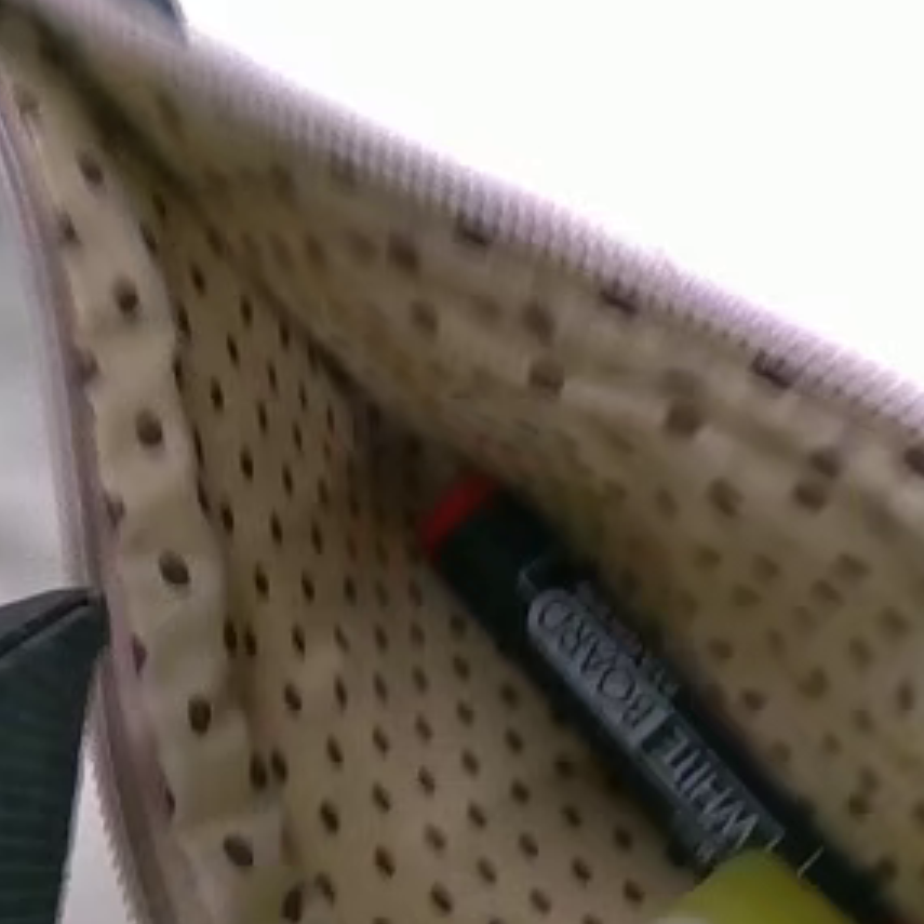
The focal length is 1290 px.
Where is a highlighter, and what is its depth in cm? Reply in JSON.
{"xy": [474, 520], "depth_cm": 18.3}
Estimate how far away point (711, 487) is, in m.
0.12
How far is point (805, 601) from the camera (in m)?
0.13
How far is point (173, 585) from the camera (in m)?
0.12
